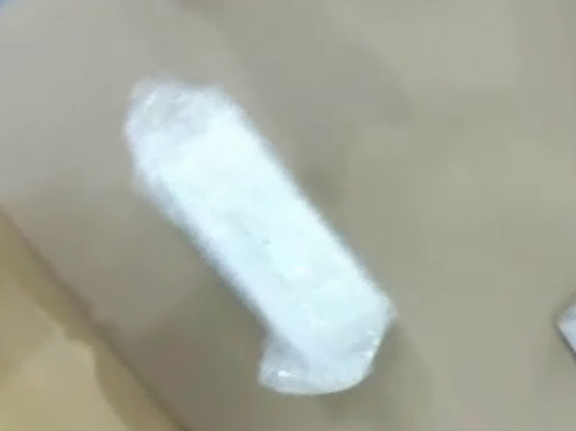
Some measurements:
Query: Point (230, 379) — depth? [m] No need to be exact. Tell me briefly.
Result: 0.41 m or so.
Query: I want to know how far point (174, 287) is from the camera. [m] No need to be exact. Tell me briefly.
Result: Roughly 0.42 m.
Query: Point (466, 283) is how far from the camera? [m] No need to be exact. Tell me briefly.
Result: The depth is 0.41 m.
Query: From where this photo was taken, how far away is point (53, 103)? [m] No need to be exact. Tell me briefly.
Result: The camera is 0.43 m from point (53, 103).
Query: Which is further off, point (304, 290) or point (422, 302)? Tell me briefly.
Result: Point (422, 302) is the more distant one.
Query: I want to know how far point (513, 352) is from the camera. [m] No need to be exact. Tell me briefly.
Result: I'd estimate 0.41 m.
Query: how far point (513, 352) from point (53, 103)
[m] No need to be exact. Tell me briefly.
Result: About 0.33 m apart.
